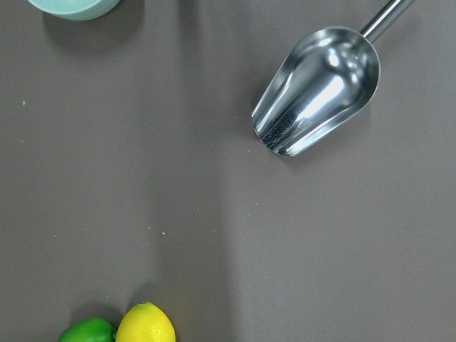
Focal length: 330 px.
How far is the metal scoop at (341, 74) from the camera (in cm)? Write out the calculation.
True span ≈ 9.5 cm
Opposite edges: (298, 43), (371, 96)
Apparent span = √((371 − 298)² + (96 − 43)²) = 90 px
Distance from the camera = focal length × true span / apparent span = 330 × 9.5 / 90 = 34.8 cm
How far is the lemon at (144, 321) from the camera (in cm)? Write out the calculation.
True span ≈ 5.3 cm
Opposite edges: (121, 321), (169, 321)
Apparent span = 169 − 121 = 48 px
Distance from the camera = focal length × true span / apparent span = 330 × 5.3 / 48 = 36.4 cm
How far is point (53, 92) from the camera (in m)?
0.419
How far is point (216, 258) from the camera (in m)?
0.394
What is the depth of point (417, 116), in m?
0.371
